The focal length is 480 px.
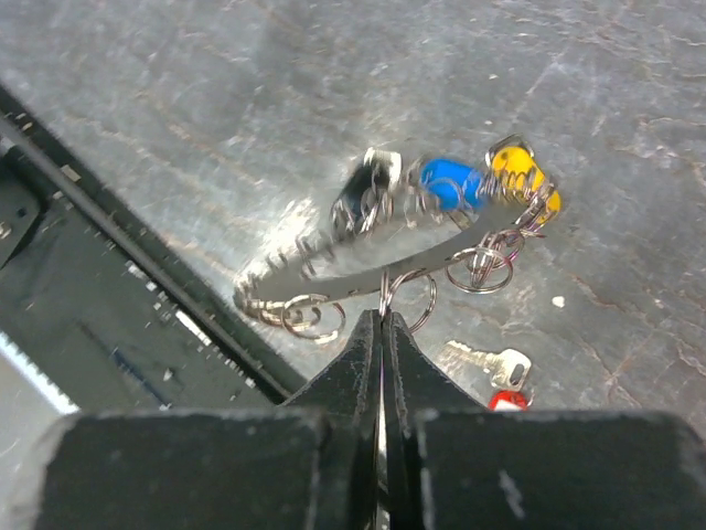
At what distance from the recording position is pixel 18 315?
1.201 ft

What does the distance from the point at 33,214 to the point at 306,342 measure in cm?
21.2

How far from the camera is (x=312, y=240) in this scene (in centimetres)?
30.7

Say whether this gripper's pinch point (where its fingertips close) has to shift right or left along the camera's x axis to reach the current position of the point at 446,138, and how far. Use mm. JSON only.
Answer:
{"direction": "right", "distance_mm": 46}

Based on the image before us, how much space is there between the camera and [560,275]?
0.271 metres

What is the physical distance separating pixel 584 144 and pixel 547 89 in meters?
0.037

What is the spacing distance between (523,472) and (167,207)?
1.095 ft

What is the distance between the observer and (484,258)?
0.278 metres

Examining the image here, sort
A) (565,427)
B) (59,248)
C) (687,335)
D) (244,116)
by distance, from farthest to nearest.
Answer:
(59,248)
(244,116)
(687,335)
(565,427)

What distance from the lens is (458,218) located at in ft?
0.914

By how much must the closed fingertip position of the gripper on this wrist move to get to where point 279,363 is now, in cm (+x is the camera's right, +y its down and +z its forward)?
(-5.8, 4.9, 17.7)

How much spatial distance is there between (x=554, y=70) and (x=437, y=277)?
136 mm

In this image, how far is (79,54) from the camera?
0.333m

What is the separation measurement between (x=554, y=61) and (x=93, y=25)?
29.8 centimetres

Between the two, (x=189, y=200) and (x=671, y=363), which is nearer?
(x=671, y=363)

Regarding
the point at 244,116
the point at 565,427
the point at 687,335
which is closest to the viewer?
the point at 565,427

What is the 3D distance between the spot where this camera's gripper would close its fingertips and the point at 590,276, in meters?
0.175

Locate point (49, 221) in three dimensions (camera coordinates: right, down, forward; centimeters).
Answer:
(-21.5, -3.1, 35.3)

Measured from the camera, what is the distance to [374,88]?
286 millimetres

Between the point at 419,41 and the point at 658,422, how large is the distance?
283 millimetres

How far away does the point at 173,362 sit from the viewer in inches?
13.46

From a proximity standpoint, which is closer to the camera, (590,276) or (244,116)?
(590,276)

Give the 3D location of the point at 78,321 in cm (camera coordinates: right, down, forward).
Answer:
(-19.6, 4.1, 35.4)

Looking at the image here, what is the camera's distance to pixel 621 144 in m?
0.254

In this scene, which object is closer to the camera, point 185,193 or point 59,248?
point 185,193

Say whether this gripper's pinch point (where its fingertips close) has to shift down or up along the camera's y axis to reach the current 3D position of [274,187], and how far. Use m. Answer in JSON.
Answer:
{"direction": "up", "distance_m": 0.068}

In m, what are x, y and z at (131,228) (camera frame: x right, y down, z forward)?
(-0.153, -0.026, 0.342)
